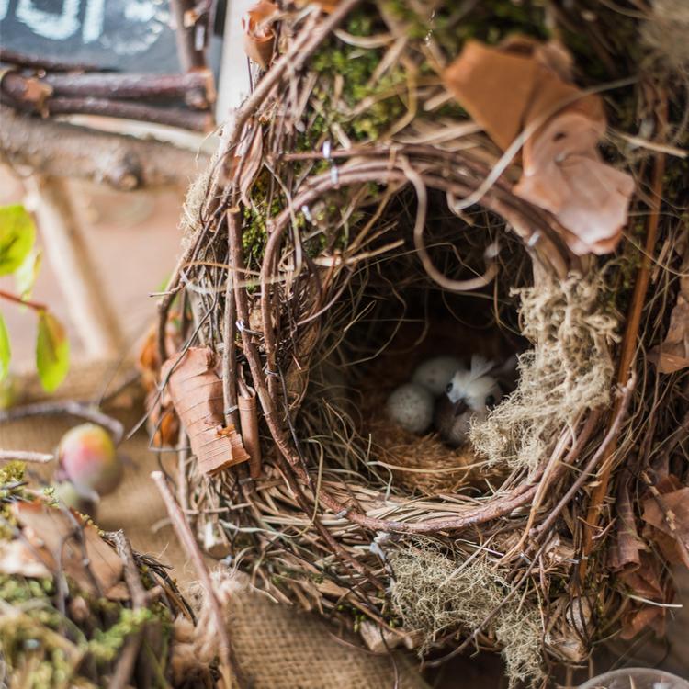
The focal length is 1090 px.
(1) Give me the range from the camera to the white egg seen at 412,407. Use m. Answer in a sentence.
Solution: From where the picture was taken, the white egg seen at 412,407 is about 0.60 m away.
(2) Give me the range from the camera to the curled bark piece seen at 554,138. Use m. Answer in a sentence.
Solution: From where the picture was taken, the curled bark piece seen at 554,138 is about 0.41 m away.
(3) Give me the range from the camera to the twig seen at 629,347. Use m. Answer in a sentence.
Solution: From where the picture was taken, the twig seen at 629,347 is about 0.45 m away.
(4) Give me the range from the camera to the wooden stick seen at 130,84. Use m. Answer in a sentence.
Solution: From where the picture was taken, the wooden stick seen at 130,84 is about 0.65 m away.
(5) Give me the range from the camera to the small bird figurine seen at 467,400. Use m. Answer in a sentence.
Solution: From where the picture was taken, the small bird figurine seen at 467,400 is about 0.59 m away.
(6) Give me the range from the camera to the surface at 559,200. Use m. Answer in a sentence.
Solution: From where the picture was taken, the surface at 559,200 is about 0.41 m away.
